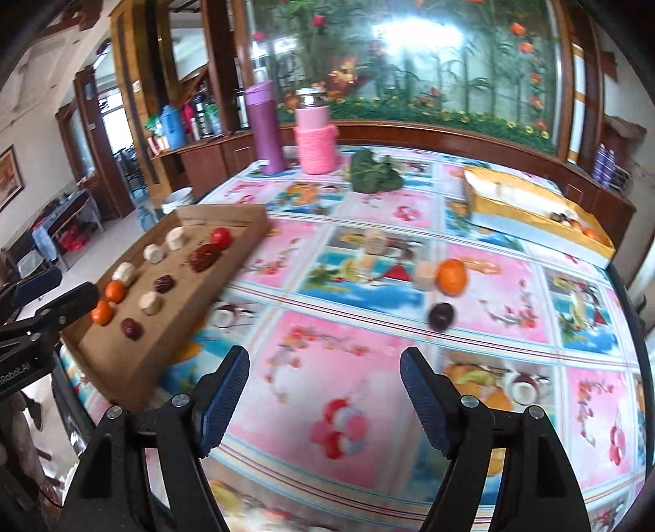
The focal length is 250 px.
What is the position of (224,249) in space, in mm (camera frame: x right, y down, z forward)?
(-132, -44, 316)

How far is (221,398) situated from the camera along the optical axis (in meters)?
0.07

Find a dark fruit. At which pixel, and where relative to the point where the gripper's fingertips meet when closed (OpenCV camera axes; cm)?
(441, 316), offset (9.8, -0.8, 6.6)

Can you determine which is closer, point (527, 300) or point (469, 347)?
point (469, 347)

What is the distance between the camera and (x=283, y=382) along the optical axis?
18.5cm

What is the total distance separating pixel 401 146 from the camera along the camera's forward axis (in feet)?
3.63

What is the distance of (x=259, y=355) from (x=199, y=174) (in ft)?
5.68

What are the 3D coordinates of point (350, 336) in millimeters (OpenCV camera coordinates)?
(23, 46, 211)

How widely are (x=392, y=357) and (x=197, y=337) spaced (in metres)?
0.18

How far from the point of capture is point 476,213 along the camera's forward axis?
0.30m

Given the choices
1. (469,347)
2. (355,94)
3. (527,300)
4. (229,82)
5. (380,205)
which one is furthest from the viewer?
(229,82)

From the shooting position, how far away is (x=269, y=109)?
43.2 cm

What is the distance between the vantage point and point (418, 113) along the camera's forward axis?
3.358 feet

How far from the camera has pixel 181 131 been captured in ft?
4.50

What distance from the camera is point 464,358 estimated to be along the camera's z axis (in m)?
0.18

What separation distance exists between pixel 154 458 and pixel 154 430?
0.15 metres

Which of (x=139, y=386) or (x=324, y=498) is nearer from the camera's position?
(x=324, y=498)

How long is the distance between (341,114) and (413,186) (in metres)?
1.05

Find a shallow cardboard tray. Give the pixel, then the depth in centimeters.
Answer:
(123, 368), 19.3 centimeters
